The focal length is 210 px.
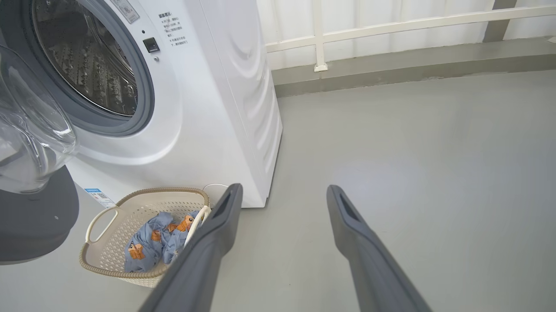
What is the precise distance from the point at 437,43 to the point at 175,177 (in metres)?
1.37

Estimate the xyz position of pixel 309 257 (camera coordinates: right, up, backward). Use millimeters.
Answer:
(70, -231, -489)

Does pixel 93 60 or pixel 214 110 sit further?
pixel 93 60

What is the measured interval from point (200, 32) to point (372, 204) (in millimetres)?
536

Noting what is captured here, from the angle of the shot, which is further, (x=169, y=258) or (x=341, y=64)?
(x=341, y=64)

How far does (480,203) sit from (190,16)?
71.2cm

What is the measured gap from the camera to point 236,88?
0.46 meters

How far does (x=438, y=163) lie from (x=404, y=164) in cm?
9.3

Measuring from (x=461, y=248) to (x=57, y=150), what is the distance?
2.534ft

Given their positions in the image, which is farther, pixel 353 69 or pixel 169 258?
pixel 353 69

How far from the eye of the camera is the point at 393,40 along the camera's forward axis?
112.8 cm

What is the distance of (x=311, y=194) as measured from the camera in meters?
0.63

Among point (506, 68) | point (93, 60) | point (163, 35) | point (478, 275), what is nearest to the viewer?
point (163, 35)

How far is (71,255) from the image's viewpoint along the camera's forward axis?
63.1 centimetres

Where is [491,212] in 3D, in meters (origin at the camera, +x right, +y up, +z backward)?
(0.484, -0.131, -0.479)

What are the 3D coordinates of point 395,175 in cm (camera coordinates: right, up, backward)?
(33.4, -5.9, -61.6)

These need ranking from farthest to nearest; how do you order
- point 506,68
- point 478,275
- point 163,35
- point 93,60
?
point 506,68 > point 93,60 > point 478,275 > point 163,35

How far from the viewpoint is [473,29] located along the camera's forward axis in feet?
3.37

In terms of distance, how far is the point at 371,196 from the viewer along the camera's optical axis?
57.9 centimetres

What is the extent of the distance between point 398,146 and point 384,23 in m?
0.67

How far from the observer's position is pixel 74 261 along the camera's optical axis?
0.61 m

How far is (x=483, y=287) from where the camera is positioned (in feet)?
1.24

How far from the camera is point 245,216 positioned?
0.61 meters
